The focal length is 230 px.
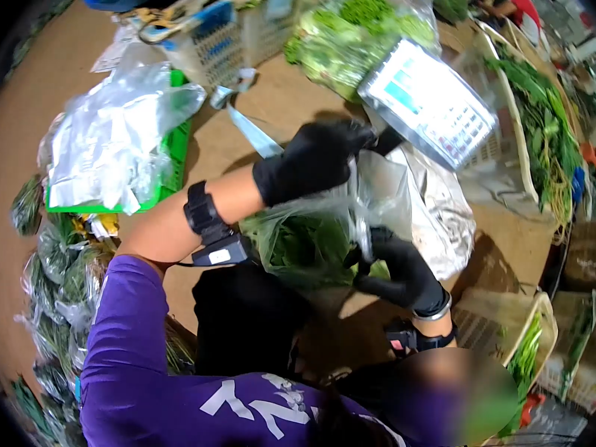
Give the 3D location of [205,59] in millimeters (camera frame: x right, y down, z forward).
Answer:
(-239, -413, 433)

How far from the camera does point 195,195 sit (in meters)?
0.223

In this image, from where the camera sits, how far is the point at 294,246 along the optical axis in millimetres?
404

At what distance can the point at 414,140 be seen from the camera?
362mm

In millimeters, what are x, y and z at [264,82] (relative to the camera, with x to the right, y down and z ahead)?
(-115, -466, 649)

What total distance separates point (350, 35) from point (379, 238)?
27.11 inches

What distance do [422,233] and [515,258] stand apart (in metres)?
0.703

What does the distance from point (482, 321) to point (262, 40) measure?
43.24 inches

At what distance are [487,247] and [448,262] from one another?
0.272 m

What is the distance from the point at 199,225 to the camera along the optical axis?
0.221m

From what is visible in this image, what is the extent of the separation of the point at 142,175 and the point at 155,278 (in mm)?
332

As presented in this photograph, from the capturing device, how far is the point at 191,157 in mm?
627

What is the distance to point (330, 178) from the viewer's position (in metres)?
0.232

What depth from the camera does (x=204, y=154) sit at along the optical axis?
63.0cm

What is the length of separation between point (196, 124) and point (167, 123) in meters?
0.228

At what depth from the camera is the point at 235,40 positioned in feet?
1.473

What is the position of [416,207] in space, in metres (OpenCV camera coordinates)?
(0.366, -0.050, 0.638)

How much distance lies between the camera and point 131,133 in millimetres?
405
